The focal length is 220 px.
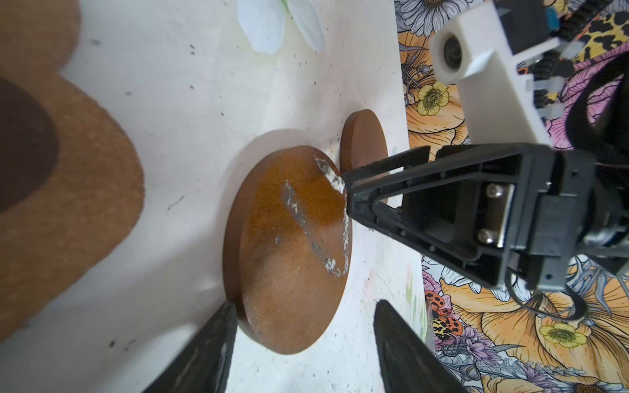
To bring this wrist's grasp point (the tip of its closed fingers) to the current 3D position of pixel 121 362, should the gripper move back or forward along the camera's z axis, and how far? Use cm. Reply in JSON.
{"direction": "back", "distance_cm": 2.8}

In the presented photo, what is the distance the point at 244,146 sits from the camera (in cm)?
10.8

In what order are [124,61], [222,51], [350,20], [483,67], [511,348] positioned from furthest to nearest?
[511,348], [350,20], [483,67], [222,51], [124,61]

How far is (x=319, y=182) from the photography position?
13.8 centimetres

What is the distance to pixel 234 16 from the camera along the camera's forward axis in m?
0.106

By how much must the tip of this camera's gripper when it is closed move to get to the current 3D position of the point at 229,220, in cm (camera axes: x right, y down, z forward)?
(-3.4, -3.8, 0.4)

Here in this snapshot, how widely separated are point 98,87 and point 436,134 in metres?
0.531

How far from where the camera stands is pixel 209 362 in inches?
2.74

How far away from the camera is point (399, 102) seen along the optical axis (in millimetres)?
382

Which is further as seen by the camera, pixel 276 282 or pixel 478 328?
pixel 478 328

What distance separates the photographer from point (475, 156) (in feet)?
0.342

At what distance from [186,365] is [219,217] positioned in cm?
4.9

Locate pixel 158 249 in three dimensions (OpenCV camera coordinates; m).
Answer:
(-0.051, 0.019, 0.075)

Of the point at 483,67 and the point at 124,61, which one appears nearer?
the point at 124,61

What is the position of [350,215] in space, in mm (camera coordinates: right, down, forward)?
(24, 13, 123)

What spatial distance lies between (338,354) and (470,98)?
0.657 ft

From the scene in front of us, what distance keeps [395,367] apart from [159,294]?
0.087 metres

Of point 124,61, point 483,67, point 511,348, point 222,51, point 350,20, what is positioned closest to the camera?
point 124,61

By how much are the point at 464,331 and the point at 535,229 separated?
66.1 centimetres

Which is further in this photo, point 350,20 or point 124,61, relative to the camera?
point 350,20

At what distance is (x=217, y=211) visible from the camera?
0.094 meters

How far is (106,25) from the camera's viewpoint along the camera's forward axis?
0.221ft

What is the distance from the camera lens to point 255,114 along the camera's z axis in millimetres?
114

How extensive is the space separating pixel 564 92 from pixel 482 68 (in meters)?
0.398

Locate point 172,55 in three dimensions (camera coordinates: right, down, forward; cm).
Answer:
(-5.0, -4.7, 8.3)

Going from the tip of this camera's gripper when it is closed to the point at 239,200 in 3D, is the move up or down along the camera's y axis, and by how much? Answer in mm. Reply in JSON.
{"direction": "up", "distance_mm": 46}

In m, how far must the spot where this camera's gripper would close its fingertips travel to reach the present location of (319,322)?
0.046
